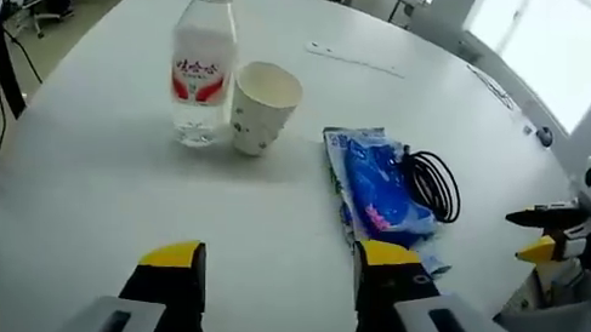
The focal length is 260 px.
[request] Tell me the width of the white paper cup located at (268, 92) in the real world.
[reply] 2.1 inches
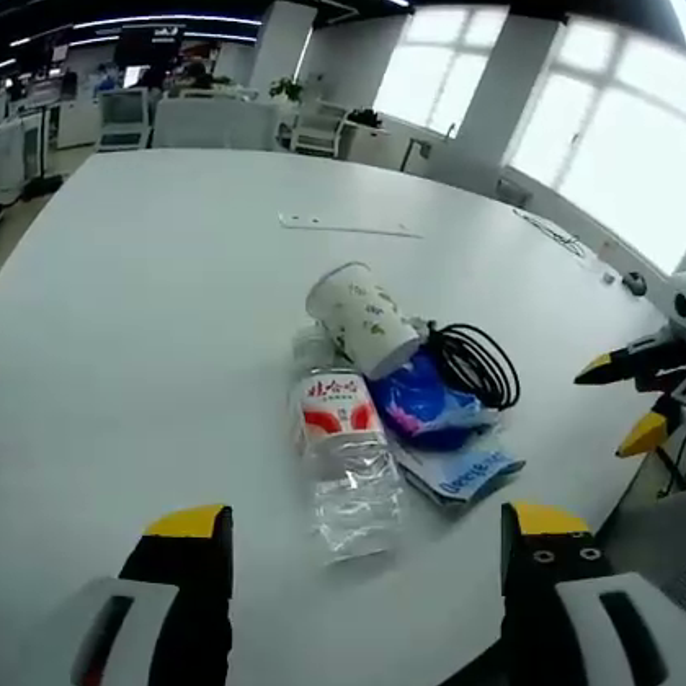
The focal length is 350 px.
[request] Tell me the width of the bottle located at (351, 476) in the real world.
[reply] 2.1 inches
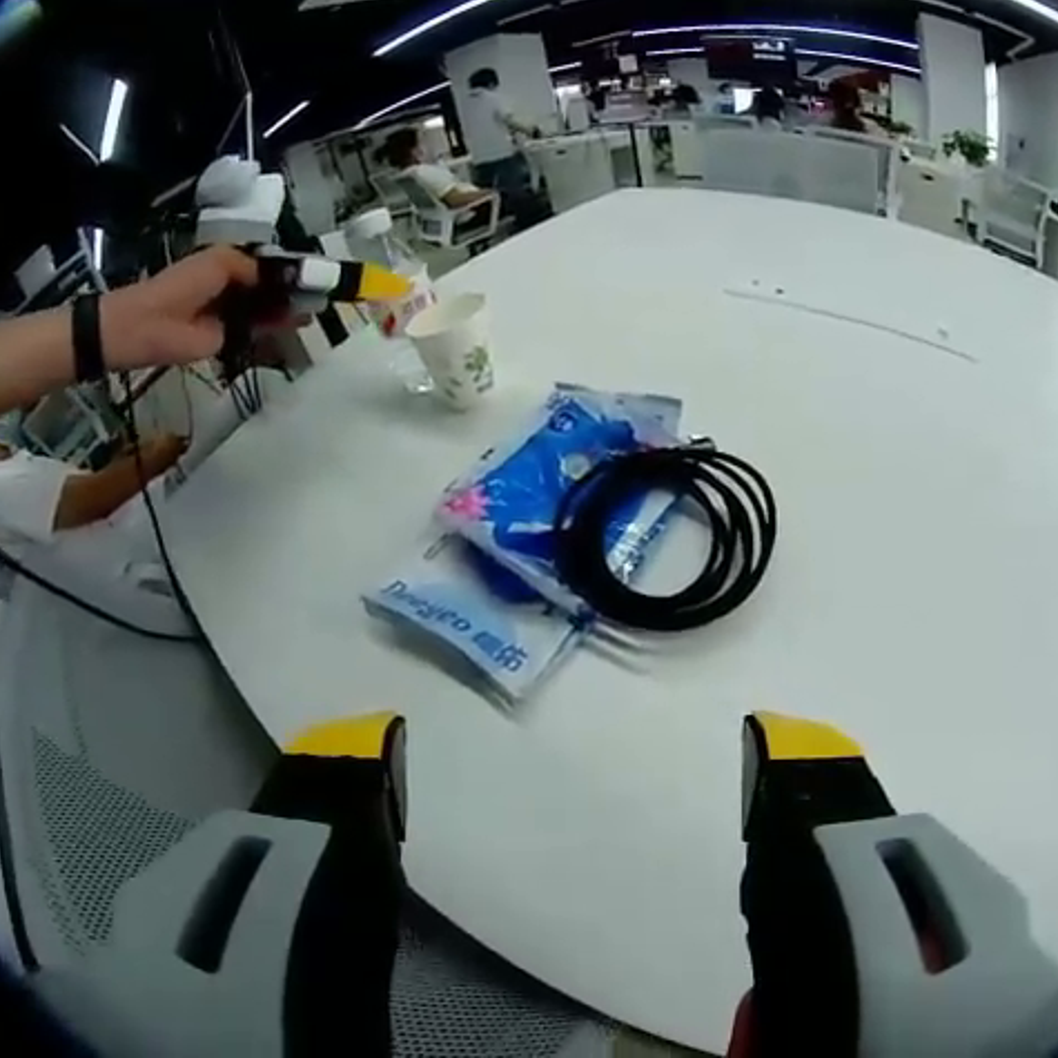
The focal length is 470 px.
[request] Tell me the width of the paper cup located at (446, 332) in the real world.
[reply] 2.2 inches
